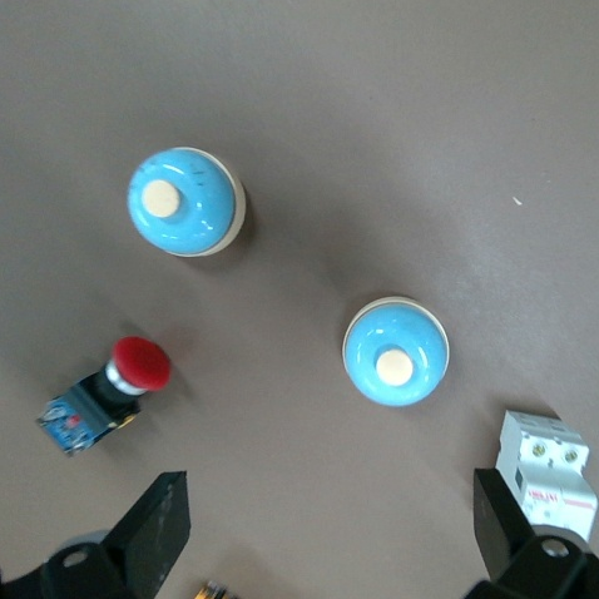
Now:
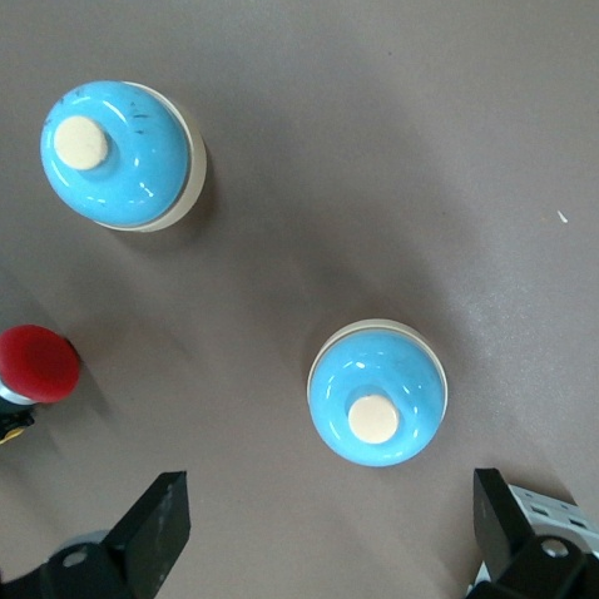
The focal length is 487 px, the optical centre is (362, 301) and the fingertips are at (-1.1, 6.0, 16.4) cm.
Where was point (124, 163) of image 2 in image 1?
[192, 208]
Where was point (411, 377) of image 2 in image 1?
[419, 335]
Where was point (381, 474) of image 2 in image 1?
[406, 411]
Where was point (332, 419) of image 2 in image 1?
[365, 372]
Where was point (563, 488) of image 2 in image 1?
[548, 407]
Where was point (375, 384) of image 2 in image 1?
[393, 343]
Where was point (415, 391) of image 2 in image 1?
[423, 345]
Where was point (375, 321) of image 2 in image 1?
[386, 298]
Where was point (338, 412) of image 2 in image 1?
[369, 367]
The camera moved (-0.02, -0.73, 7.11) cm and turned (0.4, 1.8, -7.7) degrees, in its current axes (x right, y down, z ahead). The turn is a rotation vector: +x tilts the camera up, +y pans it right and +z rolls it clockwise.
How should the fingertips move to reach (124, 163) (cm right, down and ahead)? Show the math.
Same point in image 1: (192, 208)
Lens distortion: small
With the camera's turn undone = (192, 208) rotated by (-0.4, -1.8, 7.7) degrees = (189, 187)
Shift in x = 189 - 124 = 65 px
Pixels from centre = 189 - 362 = -173 px
Depth = (focal length * move right - pixels from centre * move ahead) / shift = (487 * (-0.02) - (-173) * 7.11) / 65 = (-9.74 - (-1230.03)) / 65 = 1220.29 / 65 = 18.8 cm
Right of the camera = (x - centre x) * depth / focal length = (124 - 362) * 18.8 / 487 = -9.2 cm
Down from the camera = (y - centre y) * depth / focal length = (163 - 301) * 18.8 / 487 = -5.3 cm
From the fingertips = (right, down, depth) - fingertips = (-9.2, -5.3, 18.8) - (-1.1, 6.0, 16.4) = (-8.1, -11.3, 2.4) cm
Between the fingers? no
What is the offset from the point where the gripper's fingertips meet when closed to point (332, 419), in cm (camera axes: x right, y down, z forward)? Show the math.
Same point in image 1: (365, 372)
Lens distortion: small
With the camera's turn undone = (365, 372) rotated by (-0.4, -1.8, 7.7) degrees = (340, 374)
Shift in y = 374 - 419 = -45 px
Pixels from centre = 374 - 301 = 73 px
Depth = (focal length * move down - pixels from centre * move ahead) / shift = (487 * (-0.73) - 73 * 7.11) / (-45) = (-355.51 - 519.03) / (-45) = -874.54 / (-45) = 19.4 cm
Right of the camera = (x - centre x) * depth / focal length = (332 - 362) * 19.4 / 487 = -1.2 cm
Down from the camera = (y - centre y) * depth / focal length = (419 - 301) * 19.4 / 487 = 4.7 cm
From the fingertips = (right, down, depth) - fingertips = (-1.2, 4.7, 19.4) - (-1.1, 6.0, 16.4) = (-0.1, -1.3, 3.0) cm
Between the fingers? no
